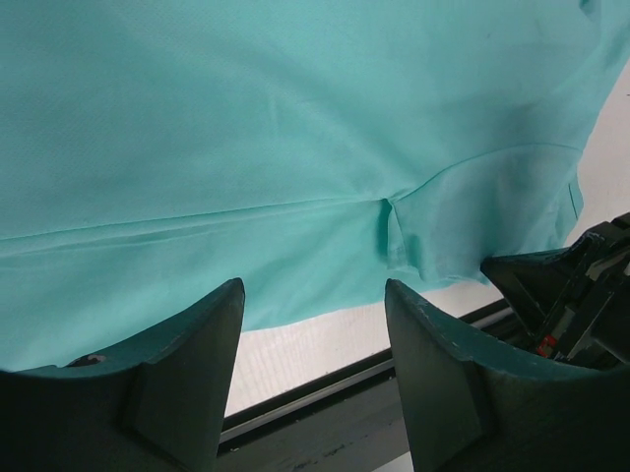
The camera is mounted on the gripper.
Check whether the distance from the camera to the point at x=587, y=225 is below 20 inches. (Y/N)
Y
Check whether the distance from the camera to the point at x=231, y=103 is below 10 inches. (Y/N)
Y
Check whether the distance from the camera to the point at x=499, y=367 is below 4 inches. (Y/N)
Y
